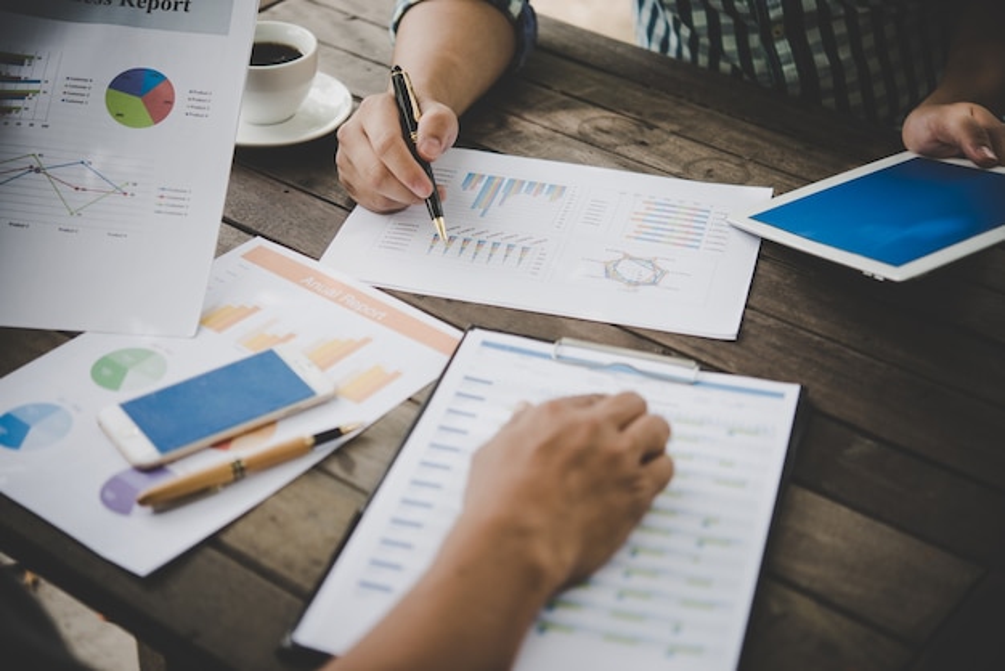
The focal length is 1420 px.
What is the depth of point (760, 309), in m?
0.908
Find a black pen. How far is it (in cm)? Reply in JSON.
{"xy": [413, 137], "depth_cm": 97.5}
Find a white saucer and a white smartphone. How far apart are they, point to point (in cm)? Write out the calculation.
White saucer: at (305, 119), depth ≈ 105.9 cm
White smartphone: at (214, 406), depth ≈ 81.0 cm
Gap in the image plane ≈ 20.3 cm
Depth gap = 105.9 − 81.0 = 24.9 cm
Straight-line distance = √(gap in the image plane² + depth gap²) = √(20.3² + 24.9²) = 32.1 cm
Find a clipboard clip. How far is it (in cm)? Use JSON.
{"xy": [625, 360], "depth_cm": 84.6}
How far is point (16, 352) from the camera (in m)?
0.852
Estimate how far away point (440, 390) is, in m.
0.827
